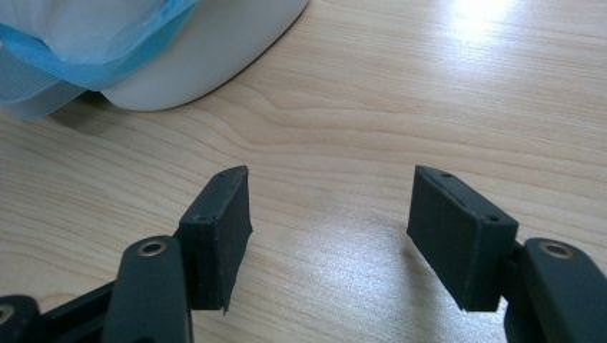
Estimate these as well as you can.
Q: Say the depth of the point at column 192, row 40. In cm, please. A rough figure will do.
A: approx. 14 cm
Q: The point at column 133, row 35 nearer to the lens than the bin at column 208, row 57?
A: yes
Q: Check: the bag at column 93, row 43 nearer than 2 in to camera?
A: no
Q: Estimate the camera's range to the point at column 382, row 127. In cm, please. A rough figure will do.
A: approx. 15 cm
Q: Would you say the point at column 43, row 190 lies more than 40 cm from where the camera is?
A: no
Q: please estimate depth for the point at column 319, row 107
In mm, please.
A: approx. 159 mm
